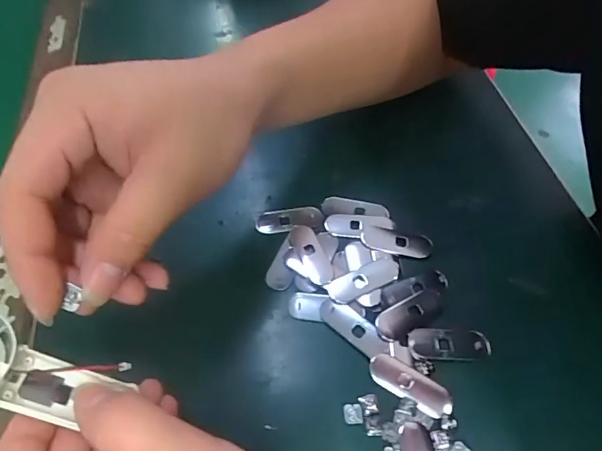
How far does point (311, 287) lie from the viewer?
0.971 feet

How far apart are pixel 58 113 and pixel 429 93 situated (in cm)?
30.2

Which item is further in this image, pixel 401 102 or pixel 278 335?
pixel 401 102

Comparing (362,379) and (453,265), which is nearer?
(362,379)

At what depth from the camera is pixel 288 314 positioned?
28.6 cm

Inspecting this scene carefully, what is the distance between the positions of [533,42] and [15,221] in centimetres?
33.1

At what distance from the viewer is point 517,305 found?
0.295 m

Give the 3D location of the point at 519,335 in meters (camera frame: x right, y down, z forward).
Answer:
(0.142, 0.072, 0.283)

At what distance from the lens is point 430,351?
0.272 meters

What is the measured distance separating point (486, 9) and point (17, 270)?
0.334m

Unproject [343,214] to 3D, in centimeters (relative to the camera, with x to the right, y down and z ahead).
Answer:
(3.2, -0.8, 32.5)

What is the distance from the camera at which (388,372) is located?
0.916 ft

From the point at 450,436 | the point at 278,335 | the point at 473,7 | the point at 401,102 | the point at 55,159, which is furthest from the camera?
the point at 401,102

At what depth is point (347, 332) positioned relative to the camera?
0.912ft

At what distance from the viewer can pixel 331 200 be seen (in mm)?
331

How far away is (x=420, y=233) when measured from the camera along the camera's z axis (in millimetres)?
322

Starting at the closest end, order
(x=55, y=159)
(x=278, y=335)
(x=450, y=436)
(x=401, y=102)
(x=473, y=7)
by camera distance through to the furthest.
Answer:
(x=55, y=159)
(x=450, y=436)
(x=278, y=335)
(x=473, y=7)
(x=401, y=102)

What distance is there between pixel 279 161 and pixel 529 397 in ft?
0.776

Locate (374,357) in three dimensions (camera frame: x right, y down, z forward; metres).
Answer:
(0.046, 0.083, 0.271)

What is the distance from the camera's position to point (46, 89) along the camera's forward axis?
0.172 m

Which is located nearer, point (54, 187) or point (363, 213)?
point (54, 187)

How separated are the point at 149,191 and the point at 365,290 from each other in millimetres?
166

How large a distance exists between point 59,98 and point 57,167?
2.9cm
